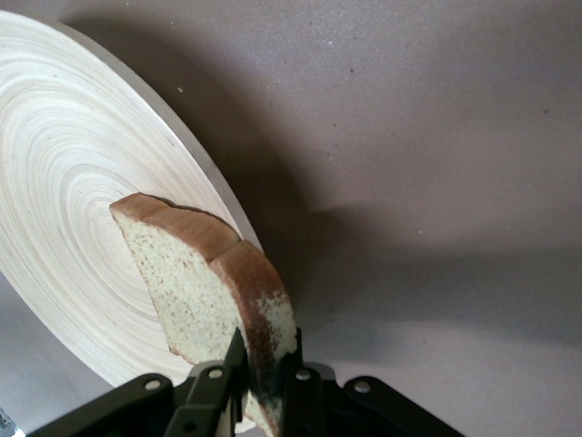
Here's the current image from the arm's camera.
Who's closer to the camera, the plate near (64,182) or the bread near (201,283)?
the bread
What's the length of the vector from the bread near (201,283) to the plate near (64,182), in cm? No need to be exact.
approx. 16 cm
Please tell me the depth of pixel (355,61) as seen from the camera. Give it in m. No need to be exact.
approx. 0.14 m
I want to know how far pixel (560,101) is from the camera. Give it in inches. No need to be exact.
approx. 4 in
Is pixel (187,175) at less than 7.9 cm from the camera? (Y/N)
N
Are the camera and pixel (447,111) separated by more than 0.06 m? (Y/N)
Y
